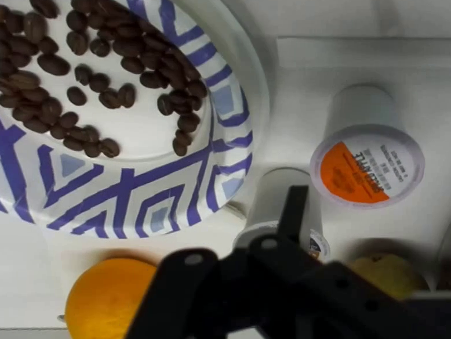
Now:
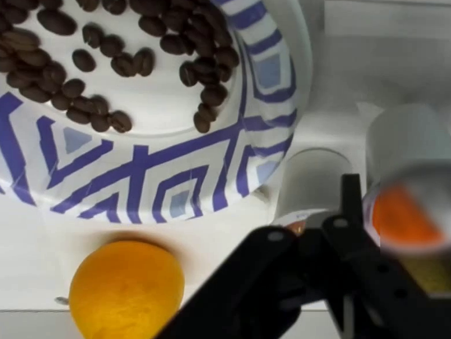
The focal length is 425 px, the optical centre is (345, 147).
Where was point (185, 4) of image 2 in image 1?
[158, 47]
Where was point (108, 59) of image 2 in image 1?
[97, 94]
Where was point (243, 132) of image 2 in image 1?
[212, 154]
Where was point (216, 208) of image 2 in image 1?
[191, 222]
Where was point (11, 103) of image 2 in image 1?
[16, 134]
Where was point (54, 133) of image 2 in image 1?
[52, 159]
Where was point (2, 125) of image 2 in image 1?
[7, 153]
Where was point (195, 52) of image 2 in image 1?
[170, 86]
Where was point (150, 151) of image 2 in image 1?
[135, 173]
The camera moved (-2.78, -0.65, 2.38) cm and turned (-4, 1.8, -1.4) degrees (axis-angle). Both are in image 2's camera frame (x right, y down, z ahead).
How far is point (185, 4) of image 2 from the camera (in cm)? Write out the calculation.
Match in image 1: (158, 47)
Lens distortion: small
Without the rotation = (158, 47) rotated by (4, -1.8, 1.4) degrees = (141, 8)
Disparity in x = 141 - 185 = -44 px
Pixels from centre = 141 - 345 = -204 px
Depth = (focal length * move right - pixels from centre * move ahead) / disparity = (425 * (-2.78) - (-204) * 2.38) / (-44) = (-1181.5 - (-485.52)) / (-44) = -695.98 / (-44) = 15.8 cm
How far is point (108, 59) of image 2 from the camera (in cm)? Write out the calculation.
Match in image 1: (97, 94)
Lens distortion: small
Without the rotation = (97, 94) rotated by (4, -1.8, 1.4) degrees = (77, 56)
Disparity in x = 77 - 108 = -31 px
Pixels from centre = 77 - 345 = -268 px
Depth = (focal length * move right - pixels from centre * move ahead) / disparity = (425 * (-2.78) - (-268) * 2.38) / (-31) = (-1181.5 - (-637.84)) / (-31) = -543.66 / (-31) = 17.5 cm
